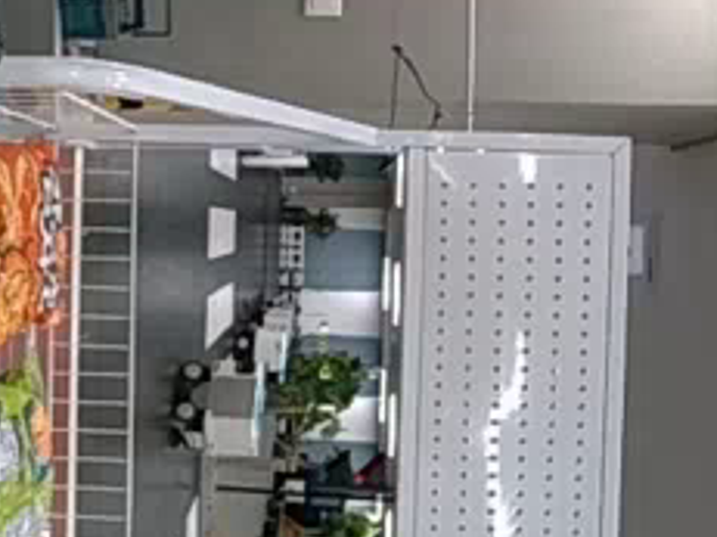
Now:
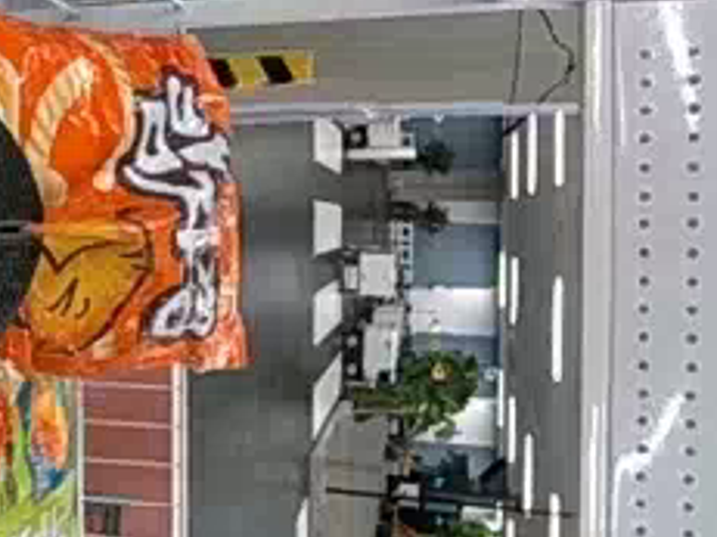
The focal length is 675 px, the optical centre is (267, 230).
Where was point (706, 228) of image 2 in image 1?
[477, 298]
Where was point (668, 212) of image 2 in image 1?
[455, 287]
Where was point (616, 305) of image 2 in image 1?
[422, 347]
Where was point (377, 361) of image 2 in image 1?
[266, 363]
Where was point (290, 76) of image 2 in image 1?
hidden
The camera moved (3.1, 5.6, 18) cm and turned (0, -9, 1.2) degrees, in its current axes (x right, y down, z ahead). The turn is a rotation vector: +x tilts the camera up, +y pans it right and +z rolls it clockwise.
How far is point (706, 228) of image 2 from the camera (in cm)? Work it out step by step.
Match in image 1: (477, 298)
Lens distortion: small
Corrected for the turn = (477, 298) rotated by (0, 9, -1.2) degrees = (602, 297)
Shift in x = 602 - 706 = -104 px
Pixels from centre = 602 - 267 = 335 px
Depth = (focal length * move right - pixels from centre * move ahead) / shift = (675 * 3.1 - 335 * 18) / (-104) = (2092.5 - 6030) / (-104) = -3937.5 / (-104) = 37.9 cm
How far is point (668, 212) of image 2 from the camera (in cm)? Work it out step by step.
Match in image 1: (455, 287)
Lens distortion: small
Corrected for the turn = (455, 287) rotated by (0, 9, -1.2) degrees = (577, 285)
Shift in x = 577 - 668 = -91 px
Pixels from centre = 577 - 267 = 310 px
Depth = (focal length * move right - pixels from centre * move ahead) / shift = (675 * 3.1 - 310 * 18) / (-91) = (2092.5 - 5580) / (-91) = -3487.5 / (-91) = 38.3 cm
